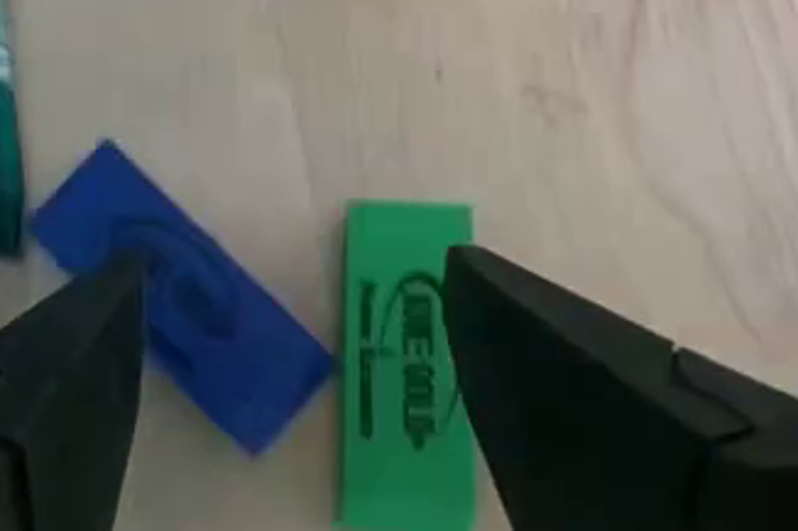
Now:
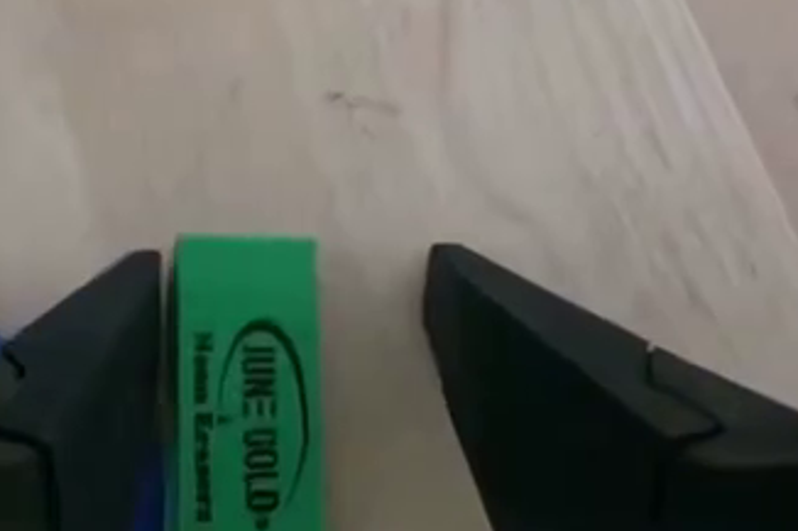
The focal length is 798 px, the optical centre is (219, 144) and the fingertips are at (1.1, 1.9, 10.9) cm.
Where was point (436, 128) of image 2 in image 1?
[618, 127]
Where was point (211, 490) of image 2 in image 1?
[373, 412]
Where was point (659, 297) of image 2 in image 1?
out of view
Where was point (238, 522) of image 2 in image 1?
[397, 441]
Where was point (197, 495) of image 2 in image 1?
[360, 415]
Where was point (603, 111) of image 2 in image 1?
[768, 131]
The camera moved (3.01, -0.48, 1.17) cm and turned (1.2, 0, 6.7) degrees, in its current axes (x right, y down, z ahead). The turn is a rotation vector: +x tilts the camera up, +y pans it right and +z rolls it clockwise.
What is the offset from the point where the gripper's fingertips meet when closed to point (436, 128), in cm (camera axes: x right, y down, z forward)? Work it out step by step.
Same point in image 1: (618, 127)
Lens distortion: small
Corrected for the turn = (618, 127) rotated by (-1.2, 0, -6.7) degrees = (614, 97)
Parallax in x = 614 - 436 = 178 px
Pixels from centre = 614 - 219 = 395 px
Depth = (focal length × move right - pixels from centre × move ahead) / parallax = (798 × 3.01 - 395 × 1.17) / 178 = (2401.98 - 462.15) / 178 = 1939.83 / 178 = 10.9 cm
Right of the camera = (x - centre x) × depth / focal length = (436 - 219) × 10.9 / 798 = 3.0 cm
Down from the camera = (y - centre y) × depth / focal length = (128 - 144) × 10.9 / 798 = -0.2 cm
Offset = (right, down, depth) - fingertips = (3.0, -0.2, 10.9) - (1.1, 1.9, 10.9) = (1.9, -2.1, 0.0) cm
Would closing now pinch that exact spot? no
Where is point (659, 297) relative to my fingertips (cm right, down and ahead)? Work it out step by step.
Same point in image 1: out of view, so can't triangulate
Depth by eye ≈ 10.2 cm
Right of the camera = (x - centre x) × depth / focal length = (659 - 219) × 10.2 / 798 = 5.6 cm
Down from the camera = (y - centre y) × depth / focal length = (297 - 144) × 10.2 / 798 = 2.0 cm
Offset = (right, down, depth) - fingertips = (5.6, 2.0, 10.2) - (1.1, 1.9, 10.9) = (4.5, 0.1, -0.7) cm
Would closing now pinch that exact spot? maybe
